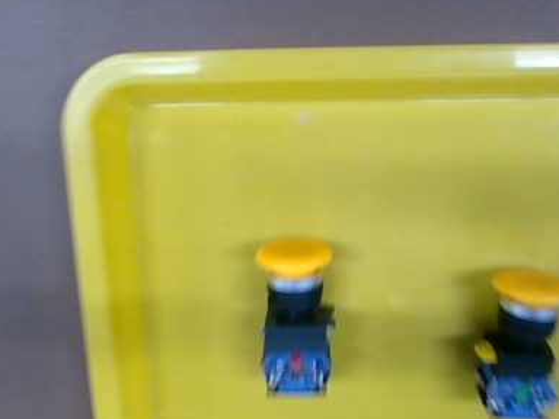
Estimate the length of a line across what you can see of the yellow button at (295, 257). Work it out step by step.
Real size: about 3.7 cm
Edges: (256, 257), (331, 257)
Apparent size = 331 - 256 = 75 px
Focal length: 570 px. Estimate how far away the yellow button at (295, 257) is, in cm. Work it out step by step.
Distance from the camera = focal length * real size / apparent size = 570 * 3.7 / 75 = 28.1 cm
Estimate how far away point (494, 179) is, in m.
0.295
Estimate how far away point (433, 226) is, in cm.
30.3
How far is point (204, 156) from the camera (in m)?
0.300
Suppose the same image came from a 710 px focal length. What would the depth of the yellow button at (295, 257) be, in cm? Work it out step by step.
Distance from the camera = focal length * real size / apparent size = 710 * 3.7 / 75 = 35.0 cm
